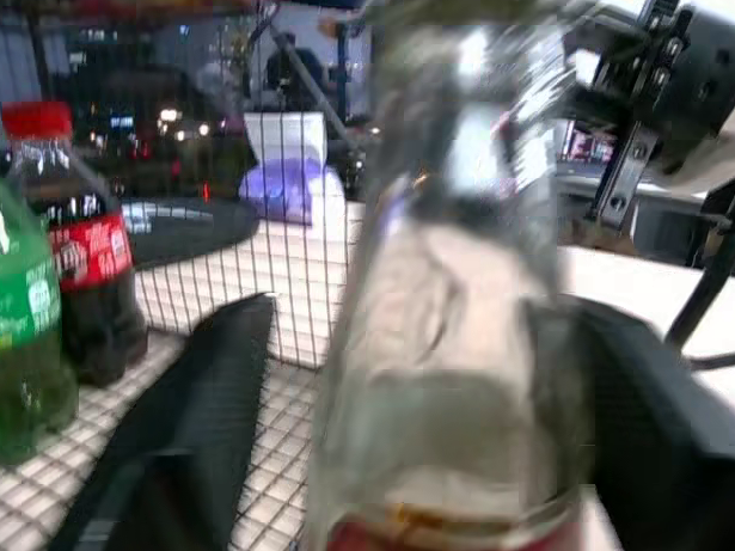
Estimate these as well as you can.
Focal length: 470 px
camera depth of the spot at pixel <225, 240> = 534 mm.
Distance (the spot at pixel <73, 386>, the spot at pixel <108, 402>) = 28 mm.
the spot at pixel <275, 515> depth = 197 mm.
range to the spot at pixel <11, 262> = 197 mm.
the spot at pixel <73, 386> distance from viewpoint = 246 mm.
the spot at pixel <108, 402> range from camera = 270 mm.
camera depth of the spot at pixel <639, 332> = 77 mm.
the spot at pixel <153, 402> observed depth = 66 mm.
